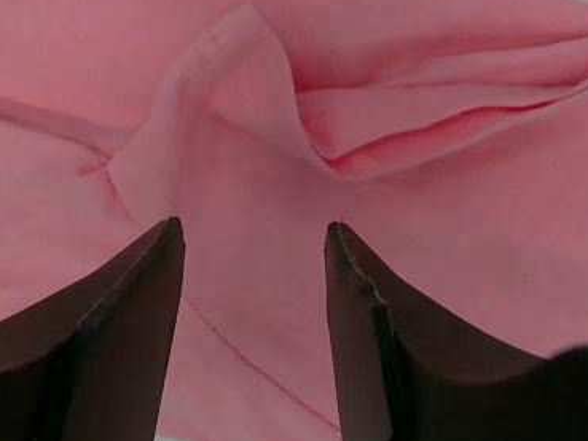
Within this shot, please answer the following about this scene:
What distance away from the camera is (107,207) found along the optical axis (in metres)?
0.231

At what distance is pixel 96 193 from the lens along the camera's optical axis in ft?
0.756

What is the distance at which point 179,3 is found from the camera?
8.37 inches

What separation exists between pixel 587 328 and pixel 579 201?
0.046 meters

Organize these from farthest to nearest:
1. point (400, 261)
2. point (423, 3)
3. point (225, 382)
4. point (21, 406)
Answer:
point (225, 382) → point (400, 261) → point (423, 3) → point (21, 406)

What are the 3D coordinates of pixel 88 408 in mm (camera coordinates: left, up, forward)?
(26, -23, 79)

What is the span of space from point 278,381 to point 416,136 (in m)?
0.108

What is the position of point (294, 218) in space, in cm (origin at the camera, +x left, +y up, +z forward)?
(0.0, 0.1, 22.7)

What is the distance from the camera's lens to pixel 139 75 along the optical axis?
218 millimetres

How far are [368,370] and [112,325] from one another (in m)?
0.036

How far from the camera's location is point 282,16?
21.0 centimetres

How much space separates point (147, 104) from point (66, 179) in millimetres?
44

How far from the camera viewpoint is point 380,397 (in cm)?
7.6

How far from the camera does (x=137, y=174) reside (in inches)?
8.84

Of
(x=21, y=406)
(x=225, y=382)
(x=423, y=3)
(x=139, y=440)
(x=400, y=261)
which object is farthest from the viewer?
(x=225, y=382)

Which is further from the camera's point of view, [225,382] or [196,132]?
[225,382]

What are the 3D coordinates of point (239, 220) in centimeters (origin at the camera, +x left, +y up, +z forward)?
(2.0, 0.0, 22.9)

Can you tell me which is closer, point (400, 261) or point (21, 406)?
point (21, 406)

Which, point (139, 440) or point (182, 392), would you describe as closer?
point (139, 440)

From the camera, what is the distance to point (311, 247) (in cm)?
22.9

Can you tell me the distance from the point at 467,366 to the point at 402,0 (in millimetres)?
162

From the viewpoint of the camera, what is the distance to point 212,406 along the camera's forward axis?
252 mm
